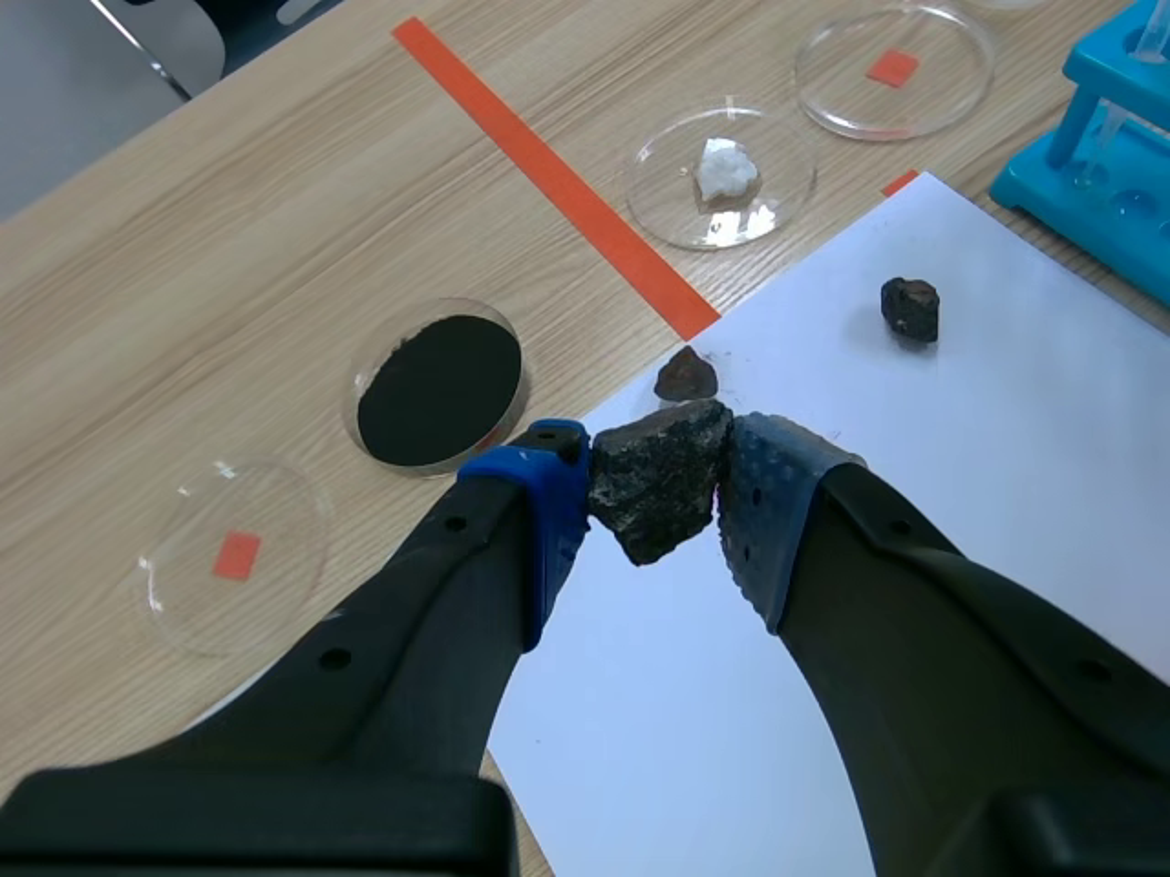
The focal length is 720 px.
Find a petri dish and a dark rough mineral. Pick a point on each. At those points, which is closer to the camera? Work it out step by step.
Petri dish: at (900, 72), depth ≈ 35.5 cm
Dark rough mineral: at (655, 466), depth ≈ 13.4 cm
Compare the depths: 13.4 < 35.5
Closer to the camera: dark rough mineral
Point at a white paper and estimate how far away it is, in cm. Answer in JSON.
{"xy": [664, 744], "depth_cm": 24.8}
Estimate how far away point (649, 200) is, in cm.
35.5
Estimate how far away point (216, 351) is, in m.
0.378
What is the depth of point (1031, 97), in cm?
33.1
